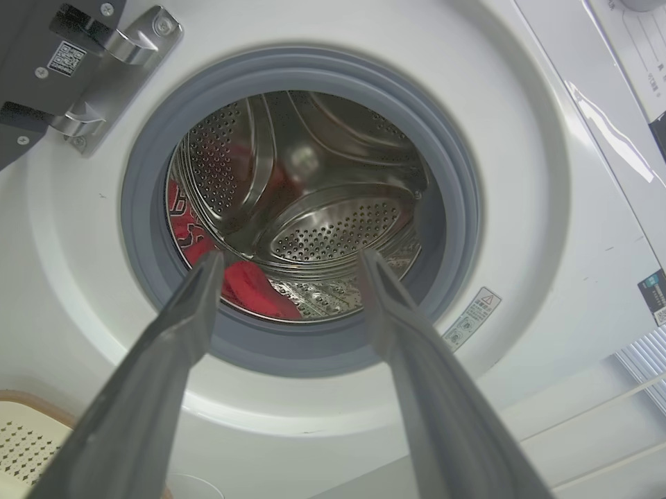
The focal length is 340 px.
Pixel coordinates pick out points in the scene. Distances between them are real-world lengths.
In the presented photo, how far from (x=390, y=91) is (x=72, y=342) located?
0.419 meters

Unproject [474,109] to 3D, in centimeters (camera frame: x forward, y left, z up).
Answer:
(28.2, -11.3, 11.3)

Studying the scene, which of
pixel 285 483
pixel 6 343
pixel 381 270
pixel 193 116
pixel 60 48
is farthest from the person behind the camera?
pixel 285 483

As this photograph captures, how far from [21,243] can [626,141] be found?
21.57 inches

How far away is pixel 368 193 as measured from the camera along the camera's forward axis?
0.726m

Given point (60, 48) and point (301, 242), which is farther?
point (301, 242)

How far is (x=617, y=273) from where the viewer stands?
33.5cm

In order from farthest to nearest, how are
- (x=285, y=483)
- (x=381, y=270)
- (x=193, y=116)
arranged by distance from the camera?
(x=285, y=483) → (x=193, y=116) → (x=381, y=270)

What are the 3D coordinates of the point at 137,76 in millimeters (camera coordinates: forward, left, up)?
(255, 159, 141)

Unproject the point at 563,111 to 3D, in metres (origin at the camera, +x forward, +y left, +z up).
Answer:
(0.270, -0.176, 0.106)

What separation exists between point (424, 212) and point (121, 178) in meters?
0.306

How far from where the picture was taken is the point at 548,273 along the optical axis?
0.336 m

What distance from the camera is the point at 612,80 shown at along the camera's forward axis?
0.265 metres

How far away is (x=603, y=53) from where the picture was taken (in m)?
0.257

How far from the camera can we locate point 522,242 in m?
0.335

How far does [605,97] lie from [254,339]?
1.332 feet

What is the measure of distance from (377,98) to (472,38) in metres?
0.079

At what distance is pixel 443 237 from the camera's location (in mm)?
341

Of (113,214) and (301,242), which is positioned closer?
(113,214)

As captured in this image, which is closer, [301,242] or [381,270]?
[381,270]

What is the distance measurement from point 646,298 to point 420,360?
400 mm

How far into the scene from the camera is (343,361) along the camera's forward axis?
39.7 cm

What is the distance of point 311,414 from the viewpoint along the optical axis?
433 mm
